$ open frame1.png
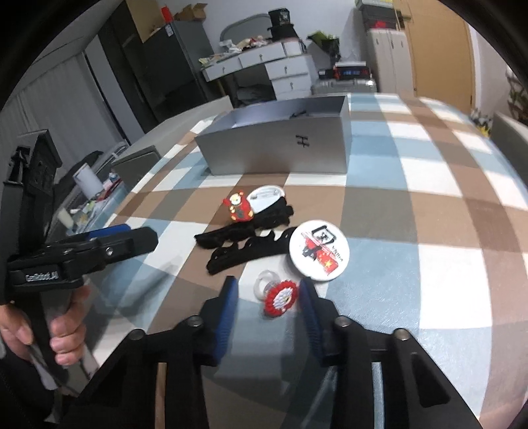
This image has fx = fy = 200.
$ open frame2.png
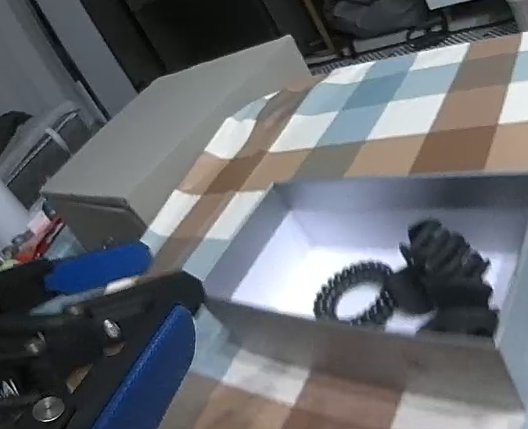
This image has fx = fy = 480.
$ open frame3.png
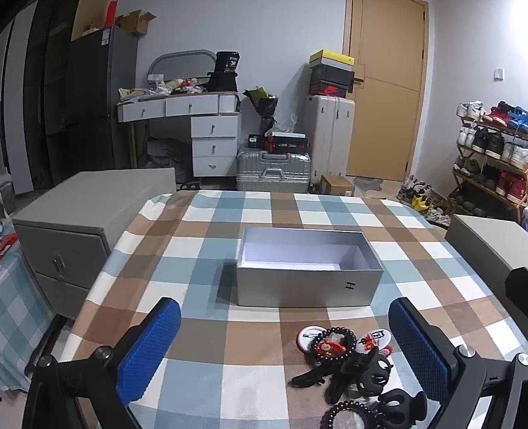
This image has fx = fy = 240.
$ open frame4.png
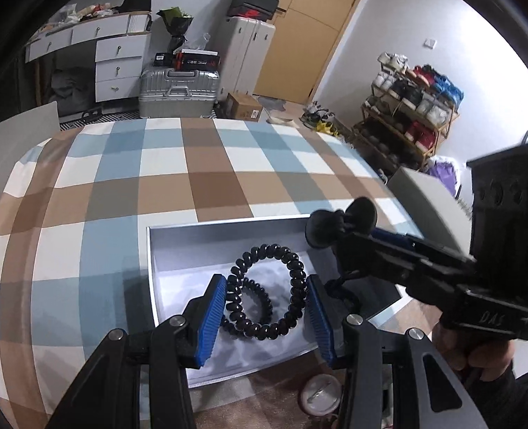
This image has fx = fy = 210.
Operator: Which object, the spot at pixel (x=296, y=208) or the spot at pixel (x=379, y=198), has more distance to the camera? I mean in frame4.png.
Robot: spot at pixel (x=379, y=198)
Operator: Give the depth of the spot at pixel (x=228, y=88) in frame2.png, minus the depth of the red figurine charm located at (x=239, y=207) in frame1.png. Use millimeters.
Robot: 482
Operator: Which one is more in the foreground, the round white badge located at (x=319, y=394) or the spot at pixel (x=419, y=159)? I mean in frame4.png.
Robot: round white badge located at (x=319, y=394)
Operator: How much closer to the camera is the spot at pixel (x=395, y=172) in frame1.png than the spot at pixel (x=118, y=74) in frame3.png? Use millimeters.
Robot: 1318
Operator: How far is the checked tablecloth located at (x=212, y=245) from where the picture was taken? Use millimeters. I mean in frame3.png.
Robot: 422
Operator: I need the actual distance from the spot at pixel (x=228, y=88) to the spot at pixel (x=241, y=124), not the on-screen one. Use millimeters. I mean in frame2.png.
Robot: 75
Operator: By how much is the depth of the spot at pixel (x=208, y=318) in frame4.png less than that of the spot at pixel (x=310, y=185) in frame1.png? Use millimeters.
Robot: 120
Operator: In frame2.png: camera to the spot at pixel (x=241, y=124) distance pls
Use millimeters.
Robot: 604
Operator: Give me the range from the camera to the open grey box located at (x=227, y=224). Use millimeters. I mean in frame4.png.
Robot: 146
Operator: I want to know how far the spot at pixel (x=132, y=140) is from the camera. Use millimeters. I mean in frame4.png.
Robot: 272
